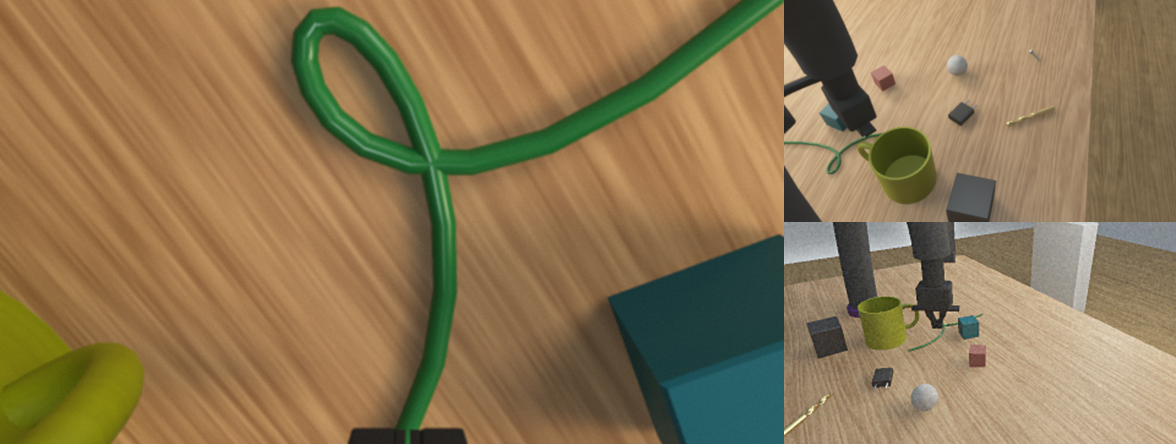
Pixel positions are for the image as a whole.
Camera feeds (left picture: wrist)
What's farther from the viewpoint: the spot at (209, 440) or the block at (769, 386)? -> the spot at (209, 440)
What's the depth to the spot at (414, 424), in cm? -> approximately 15.8 cm
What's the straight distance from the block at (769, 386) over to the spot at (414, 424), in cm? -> approximately 7.5 cm
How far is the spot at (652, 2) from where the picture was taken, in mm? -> approximately 133 mm
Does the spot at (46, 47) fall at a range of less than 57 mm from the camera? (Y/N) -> N
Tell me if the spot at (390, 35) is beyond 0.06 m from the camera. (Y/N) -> Y
